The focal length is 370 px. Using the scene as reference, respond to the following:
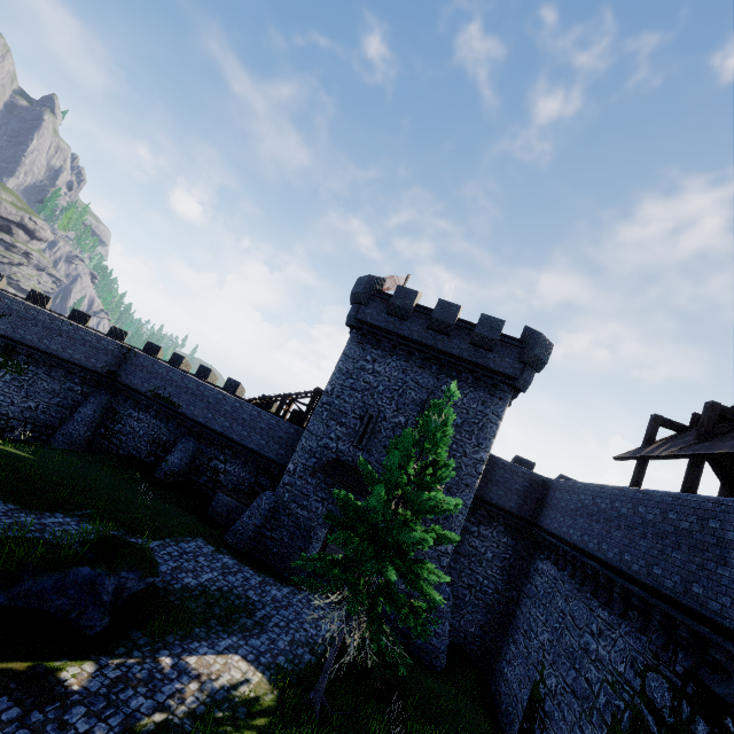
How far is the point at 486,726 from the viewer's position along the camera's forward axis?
14.6m

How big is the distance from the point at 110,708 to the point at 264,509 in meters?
11.7

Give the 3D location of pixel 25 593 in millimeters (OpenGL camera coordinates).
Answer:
(-8701, -5776, -9359)

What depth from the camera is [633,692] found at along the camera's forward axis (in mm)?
9445

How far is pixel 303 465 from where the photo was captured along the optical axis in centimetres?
2072

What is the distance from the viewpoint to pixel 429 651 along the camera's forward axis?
1692 centimetres

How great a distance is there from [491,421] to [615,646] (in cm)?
1040

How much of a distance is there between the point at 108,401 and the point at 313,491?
1860 cm

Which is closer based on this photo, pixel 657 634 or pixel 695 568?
pixel 695 568

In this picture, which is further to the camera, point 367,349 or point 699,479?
point 367,349

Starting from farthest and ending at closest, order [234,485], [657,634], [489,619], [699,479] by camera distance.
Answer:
1. [234,485]
2. [489,619]
3. [699,479]
4. [657,634]

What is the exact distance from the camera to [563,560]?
51.8 ft

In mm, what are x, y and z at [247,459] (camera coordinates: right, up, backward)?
(-8118, -6254, -24859)

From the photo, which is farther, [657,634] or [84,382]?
[84,382]

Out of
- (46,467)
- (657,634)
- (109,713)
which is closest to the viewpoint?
(109,713)

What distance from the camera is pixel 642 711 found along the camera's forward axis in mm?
8930

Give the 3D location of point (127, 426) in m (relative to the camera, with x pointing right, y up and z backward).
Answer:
(-17.65, -4.36, -27.09)

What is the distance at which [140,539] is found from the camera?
15797 millimetres

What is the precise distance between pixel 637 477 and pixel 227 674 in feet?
50.7

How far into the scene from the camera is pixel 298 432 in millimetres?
24422

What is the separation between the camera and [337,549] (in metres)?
24.7

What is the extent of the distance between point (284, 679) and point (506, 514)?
45.8 feet

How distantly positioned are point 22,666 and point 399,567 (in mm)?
9076
